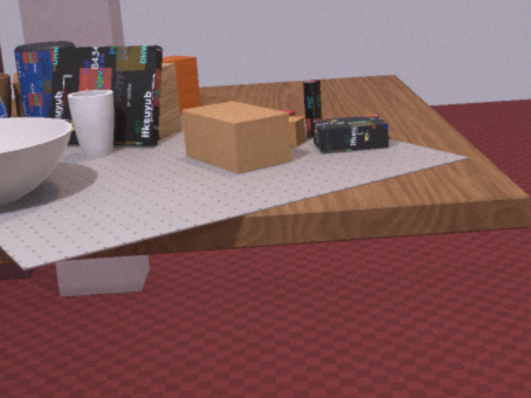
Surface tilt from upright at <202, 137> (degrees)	0
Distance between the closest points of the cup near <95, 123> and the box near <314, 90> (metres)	0.21
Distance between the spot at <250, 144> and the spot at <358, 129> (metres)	0.12
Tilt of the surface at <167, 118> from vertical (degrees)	0
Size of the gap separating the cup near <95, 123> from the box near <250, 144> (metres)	0.08
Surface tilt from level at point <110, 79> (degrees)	72
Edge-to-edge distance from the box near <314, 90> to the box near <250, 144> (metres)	0.08
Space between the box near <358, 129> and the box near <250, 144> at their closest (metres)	0.04
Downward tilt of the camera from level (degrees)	17
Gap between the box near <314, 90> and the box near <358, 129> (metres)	0.03
